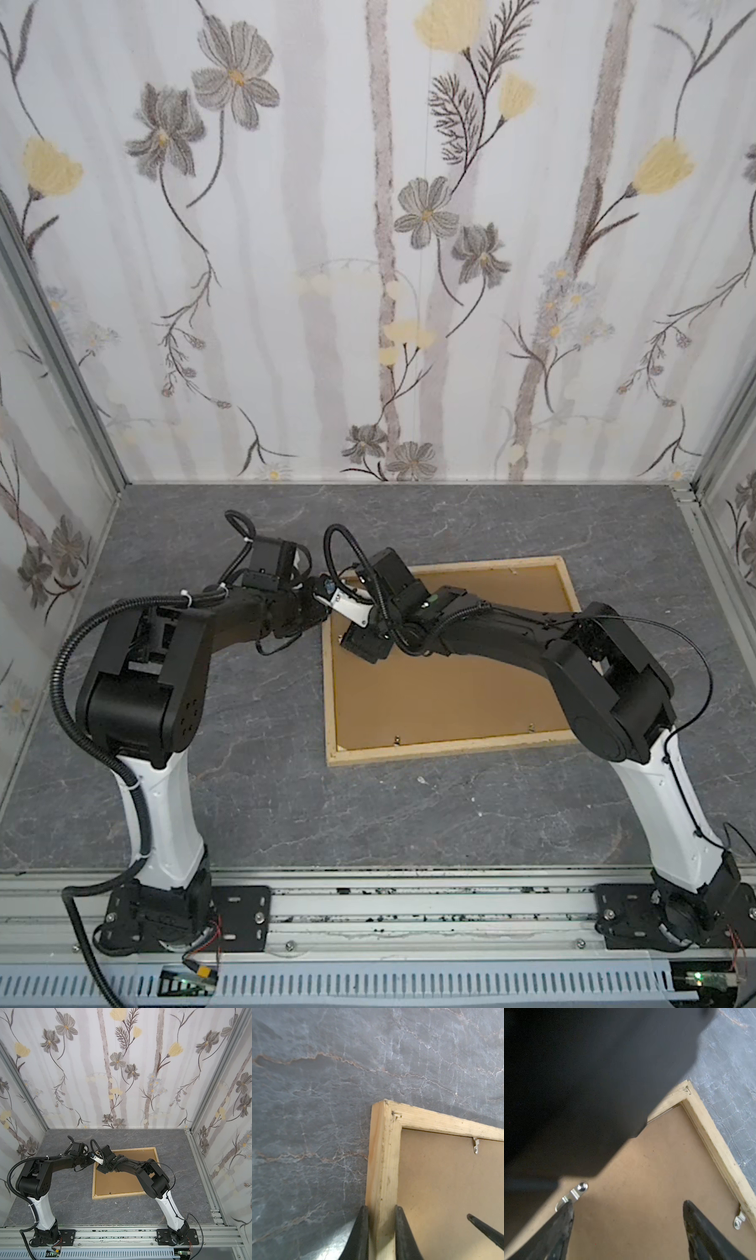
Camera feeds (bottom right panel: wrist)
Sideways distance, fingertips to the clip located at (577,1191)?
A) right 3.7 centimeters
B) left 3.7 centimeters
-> B)
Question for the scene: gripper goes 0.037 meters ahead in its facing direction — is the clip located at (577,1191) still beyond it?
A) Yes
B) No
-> B)
